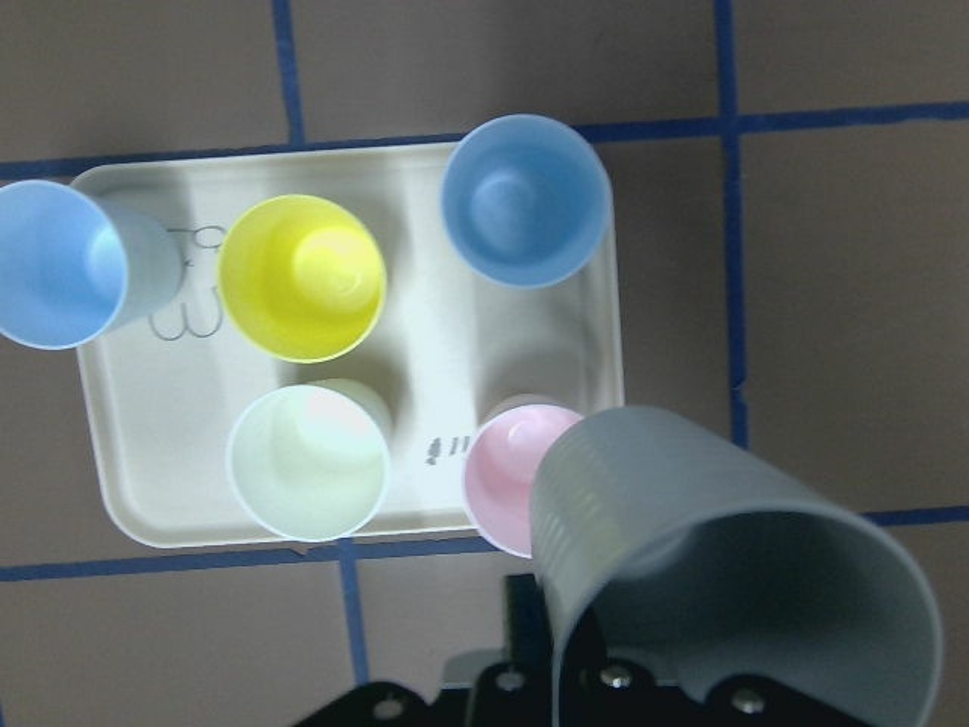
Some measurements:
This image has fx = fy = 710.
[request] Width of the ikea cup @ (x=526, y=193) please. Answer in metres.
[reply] 0.075 metres.
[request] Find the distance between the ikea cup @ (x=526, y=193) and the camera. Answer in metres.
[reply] 0.365 metres.
